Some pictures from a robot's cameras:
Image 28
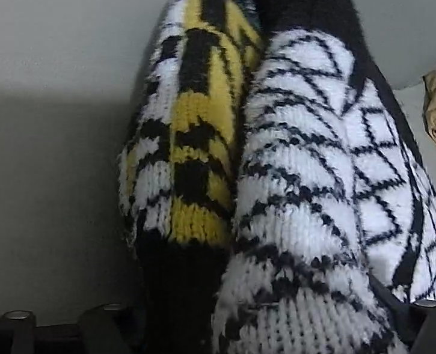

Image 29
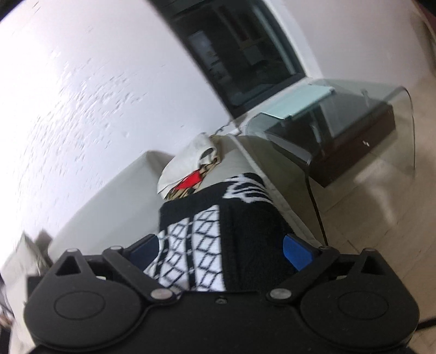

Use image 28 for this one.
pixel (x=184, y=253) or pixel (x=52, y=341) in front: pixel (x=52, y=341)
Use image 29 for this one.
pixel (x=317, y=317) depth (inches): 1.7
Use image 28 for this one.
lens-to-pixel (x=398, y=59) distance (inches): 24.5
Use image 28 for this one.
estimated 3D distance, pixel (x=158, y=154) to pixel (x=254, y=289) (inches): 2.1
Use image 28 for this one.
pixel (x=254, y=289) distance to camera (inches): 3.9
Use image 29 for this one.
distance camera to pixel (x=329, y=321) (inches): 1.6
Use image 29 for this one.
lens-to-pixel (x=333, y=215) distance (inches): 28.8
